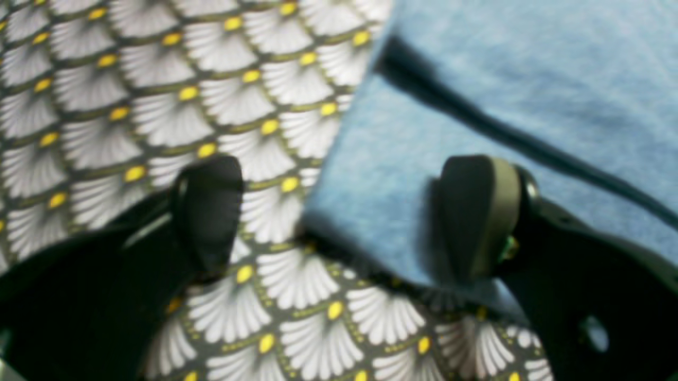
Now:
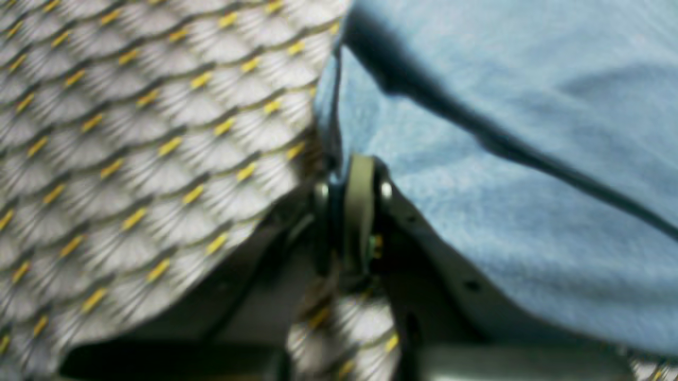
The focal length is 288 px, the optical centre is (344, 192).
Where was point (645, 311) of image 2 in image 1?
out of view
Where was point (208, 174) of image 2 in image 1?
hidden
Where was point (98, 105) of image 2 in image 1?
[67, 114]
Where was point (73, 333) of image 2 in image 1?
out of view
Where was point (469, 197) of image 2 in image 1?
hidden
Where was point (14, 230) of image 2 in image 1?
out of view
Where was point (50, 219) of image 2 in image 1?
out of view
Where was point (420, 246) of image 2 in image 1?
on the gripper
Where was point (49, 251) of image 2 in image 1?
out of view
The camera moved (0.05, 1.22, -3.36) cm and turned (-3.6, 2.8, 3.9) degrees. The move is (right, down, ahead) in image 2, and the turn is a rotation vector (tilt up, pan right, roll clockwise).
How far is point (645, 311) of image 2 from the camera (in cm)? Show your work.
Same point in image 1: out of view, so can't triangulate
Depth by eye ~ 13.7 cm
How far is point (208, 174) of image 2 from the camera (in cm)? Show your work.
Same point in image 1: hidden, so can't triangulate
Depth by eye ~ 14.4 cm
